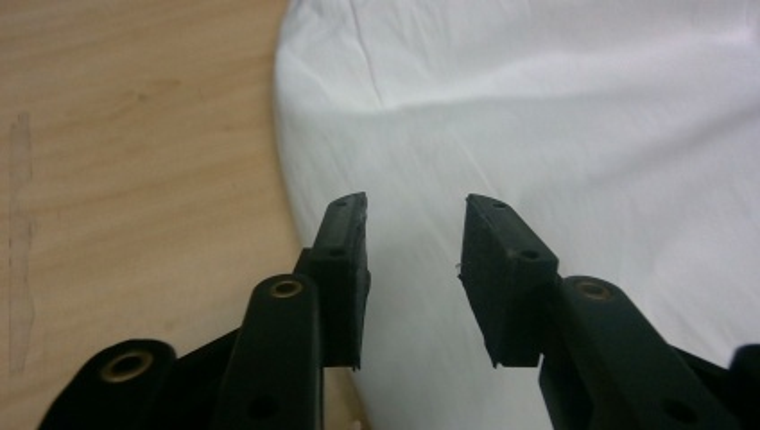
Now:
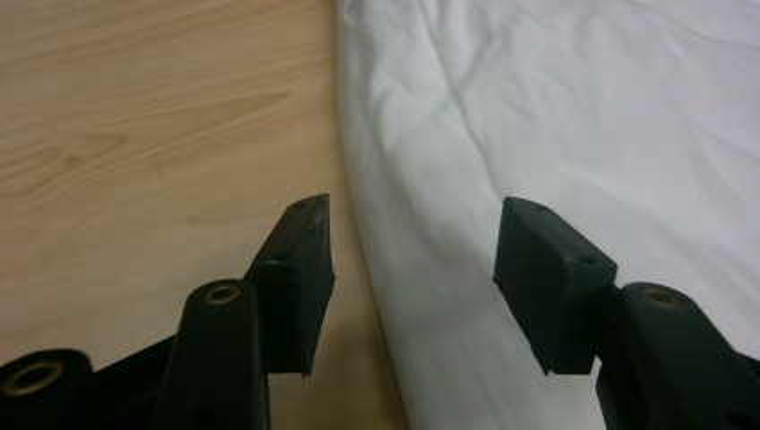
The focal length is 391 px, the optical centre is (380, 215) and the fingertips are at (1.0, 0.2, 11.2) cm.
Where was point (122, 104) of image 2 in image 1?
[176, 61]
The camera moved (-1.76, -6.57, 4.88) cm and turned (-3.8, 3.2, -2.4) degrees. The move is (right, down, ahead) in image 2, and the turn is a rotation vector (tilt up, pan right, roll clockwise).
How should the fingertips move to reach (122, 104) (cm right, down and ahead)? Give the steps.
Same point in image 1: (176, 61)
Lens distortion: small
With the camera's turn undone = (176, 61) rotated by (3.8, -3.2, 2.4) degrees = (148, 15)
Shift in y = 15 − 104 = -89 px
Pixels from centre = 15 − 215 = -200 px
Depth = (focal length × move down − pixels from centre × move ahead) ÷ shift = (391 × (-6.57) − (-200) × 4.88) ÷ (-89) = (-2568.87 − (-976)) ÷ (-89) = -1592.87 ÷ (-89) = 17.9 cm
Right of the camera = (x − centre x) × depth ÷ focal length = (122 − 380) × 17.9 ÷ 391 = -11.8 cm
Down from the camera = (y − centre y) × depth ÷ focal length = (104 − 215) × 17.9 ÷ 391 = -5.1 cm
Offset = (right, down, depth) − fingertips = (-11.8, -5.1, 17.9) − (1.0, 0.2, 11.2) = (-12.8, -5.3, 6.7) cm
Between the fingers? no
